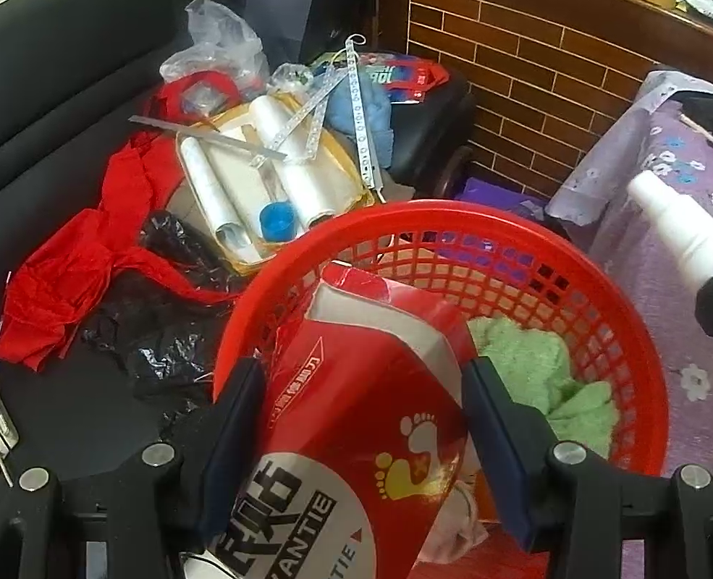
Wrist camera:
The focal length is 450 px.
1. Which is nearer to the camera, would you say: the green cloth or point (478, 301)?
The green cloth.
2. What is the direct line distance between point (471, 506) and point (117, 176)? Round it.
About 81 centimetres.
